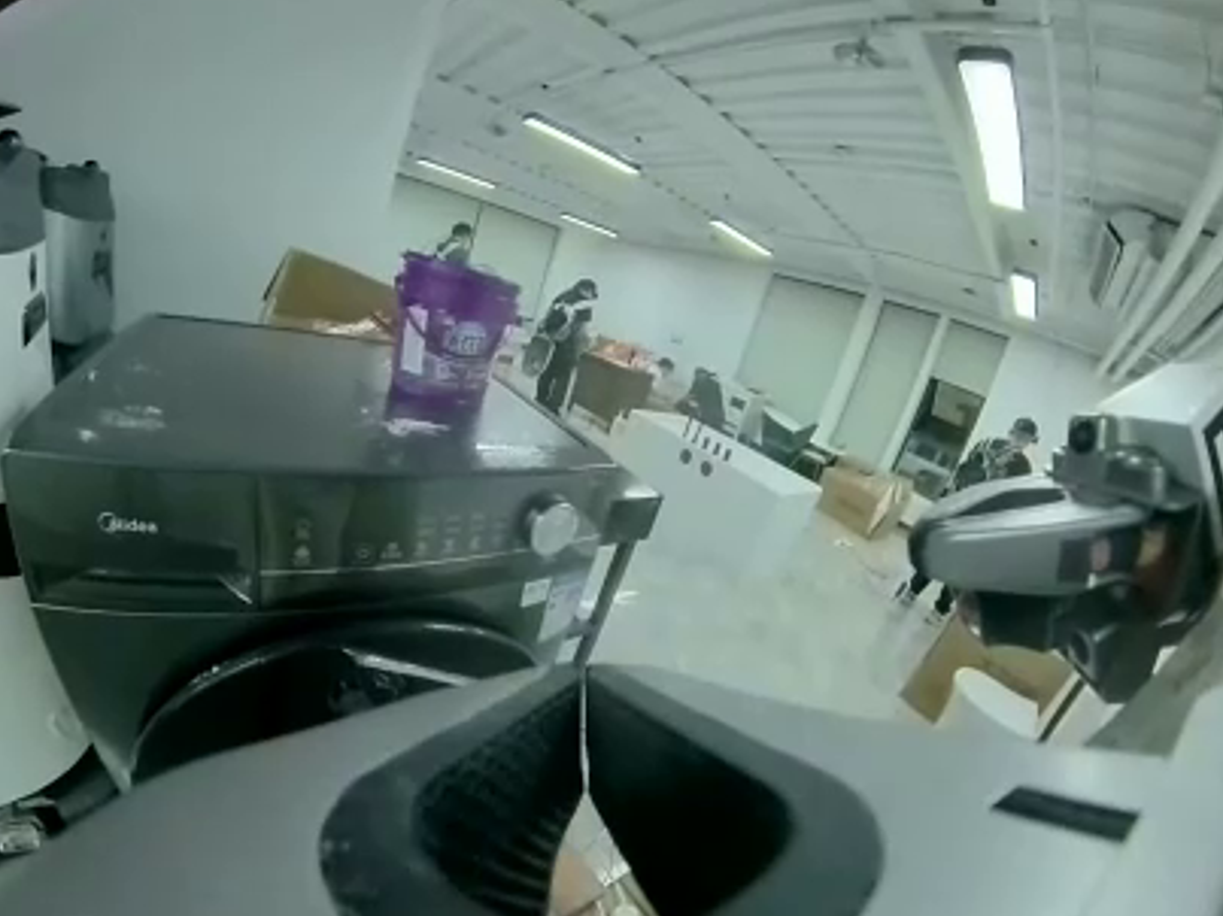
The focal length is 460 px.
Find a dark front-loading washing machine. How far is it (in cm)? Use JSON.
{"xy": [253, 553], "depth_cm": 32.9}
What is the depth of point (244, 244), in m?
1.310
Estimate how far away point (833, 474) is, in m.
4.227
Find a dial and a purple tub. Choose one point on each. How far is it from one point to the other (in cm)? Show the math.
Dial: pixel (550, 520), depth ≈ 49.8 cm
Purple tub: pixel (453, 313), depth ≈ 56.8 cm
Offset across the image ≈ 28.3 cm
Depth offset = 56.8 − 49.8 = 7.0 cm
Straight-line distance = √(offset across the image² + depth offset²) = √(28.3² + 7.0²) = 29.2 cm
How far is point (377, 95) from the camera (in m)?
1.393
